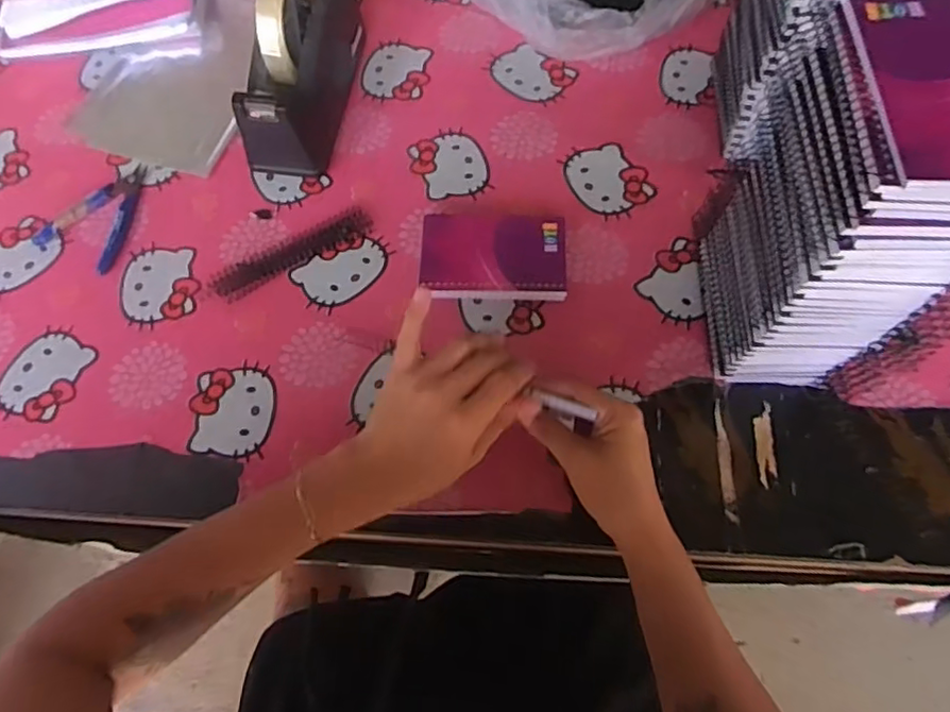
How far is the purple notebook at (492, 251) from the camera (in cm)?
58.4
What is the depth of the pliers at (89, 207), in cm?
62.8
